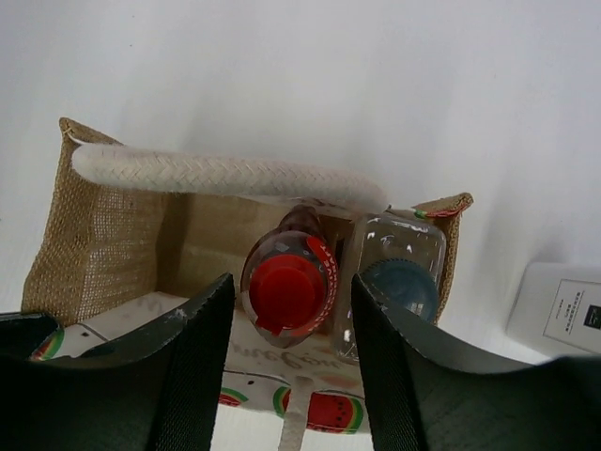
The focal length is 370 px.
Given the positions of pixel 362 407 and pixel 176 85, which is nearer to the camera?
pixel 362 407

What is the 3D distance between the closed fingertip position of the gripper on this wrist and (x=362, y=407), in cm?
9.3

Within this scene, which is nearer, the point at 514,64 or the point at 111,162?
the point at 111,162

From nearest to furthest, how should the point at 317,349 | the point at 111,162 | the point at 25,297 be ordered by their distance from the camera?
the point at 111,162
the point at 25,297
the point at 317,349

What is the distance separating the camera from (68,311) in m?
0.208

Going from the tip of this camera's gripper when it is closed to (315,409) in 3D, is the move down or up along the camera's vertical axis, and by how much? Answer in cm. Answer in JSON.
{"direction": "down", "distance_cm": 7.3}

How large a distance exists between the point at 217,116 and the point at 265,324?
0.256 metres

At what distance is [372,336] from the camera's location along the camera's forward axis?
3.94 inches

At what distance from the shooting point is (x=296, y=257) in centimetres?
14.3

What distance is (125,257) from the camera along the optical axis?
9.50 inches

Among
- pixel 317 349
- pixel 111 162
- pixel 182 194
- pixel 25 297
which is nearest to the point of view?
pixel 111 162

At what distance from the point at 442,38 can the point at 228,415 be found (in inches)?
15.53

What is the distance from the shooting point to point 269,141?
0.340 metres

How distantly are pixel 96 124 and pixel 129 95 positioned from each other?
0.041m

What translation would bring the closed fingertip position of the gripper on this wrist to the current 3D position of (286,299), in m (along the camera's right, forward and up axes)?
(-0.001, -0.014, -0.006)

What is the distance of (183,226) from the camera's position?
33.2 centimetres

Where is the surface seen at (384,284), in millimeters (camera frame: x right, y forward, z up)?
(36, 157, -24)

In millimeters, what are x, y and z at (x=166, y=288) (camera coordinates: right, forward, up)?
(-120, 329, -54)

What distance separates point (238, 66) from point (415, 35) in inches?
6.69

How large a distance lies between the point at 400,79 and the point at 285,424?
30.4 centimetres

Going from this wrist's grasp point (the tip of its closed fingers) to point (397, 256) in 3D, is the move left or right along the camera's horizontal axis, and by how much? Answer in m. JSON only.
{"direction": "right", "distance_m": 0.049}

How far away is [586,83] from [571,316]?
22.8cm

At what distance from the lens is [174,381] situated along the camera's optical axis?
7.1 centimetres

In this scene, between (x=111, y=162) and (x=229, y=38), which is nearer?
(x=111, y=162)

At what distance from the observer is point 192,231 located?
13.13 inches

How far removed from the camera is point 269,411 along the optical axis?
0.606ft

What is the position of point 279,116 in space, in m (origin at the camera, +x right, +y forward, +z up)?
(-0.020, 0.341, 0.105)
